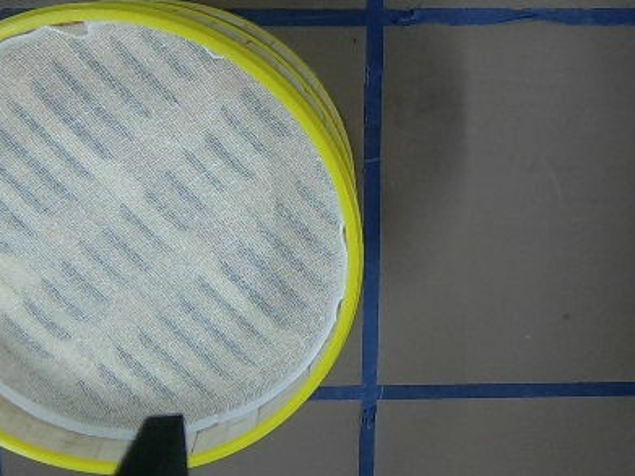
**Question:** What's the left-right separation from the fingertips to the steamer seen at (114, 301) in m?
**Answer:** left: 0.131 m

**Question:** Please estimate how far the steamer lies ahead of the gripper tips along its pointing axis. (in m)
**Answer:** 0.210 m

